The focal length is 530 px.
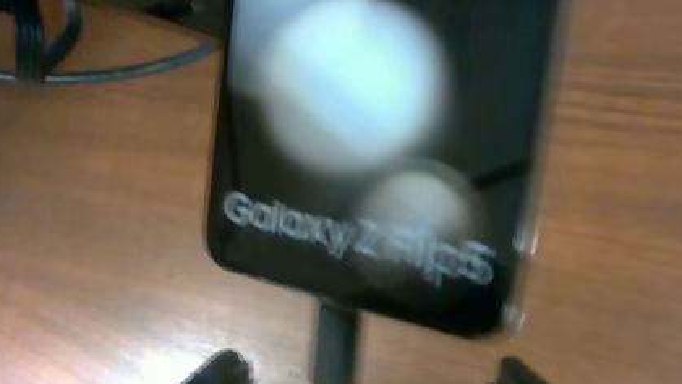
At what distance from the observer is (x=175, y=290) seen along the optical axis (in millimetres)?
470

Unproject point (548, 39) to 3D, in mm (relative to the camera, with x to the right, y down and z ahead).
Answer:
(34, -25, 85)

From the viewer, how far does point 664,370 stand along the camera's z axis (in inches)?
10.90

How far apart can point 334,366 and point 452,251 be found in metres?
0.041

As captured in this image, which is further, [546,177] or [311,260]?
[546,177]

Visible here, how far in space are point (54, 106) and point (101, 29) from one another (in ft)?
0.341

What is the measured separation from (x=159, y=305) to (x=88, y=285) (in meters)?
0.102

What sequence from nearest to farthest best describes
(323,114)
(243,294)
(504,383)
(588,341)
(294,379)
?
(504,383)
(323,114)
(588,341)
(294,379)
(243,294)

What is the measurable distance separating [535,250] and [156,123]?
0.377 m

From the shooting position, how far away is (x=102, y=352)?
502mm

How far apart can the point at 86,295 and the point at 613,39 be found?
509 mm

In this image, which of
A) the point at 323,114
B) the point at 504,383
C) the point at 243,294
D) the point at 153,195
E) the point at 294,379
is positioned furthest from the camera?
the point at 153,195

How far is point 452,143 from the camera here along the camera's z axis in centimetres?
9.3

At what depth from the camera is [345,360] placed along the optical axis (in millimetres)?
115

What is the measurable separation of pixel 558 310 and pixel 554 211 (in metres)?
0.060

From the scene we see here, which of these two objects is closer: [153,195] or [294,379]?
[294,379]

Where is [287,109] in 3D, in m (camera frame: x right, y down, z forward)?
(-0.011, -0.017, 0.110)

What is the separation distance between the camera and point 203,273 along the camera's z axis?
458 millimetres

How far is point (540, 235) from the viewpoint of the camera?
32.3cm

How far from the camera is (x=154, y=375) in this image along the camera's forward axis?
46.4cm

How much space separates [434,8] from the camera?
94 mm

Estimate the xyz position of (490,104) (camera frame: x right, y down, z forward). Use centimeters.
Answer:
(2.6, -1.5, 9.0)

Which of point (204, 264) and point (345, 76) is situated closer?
point (345, 76)
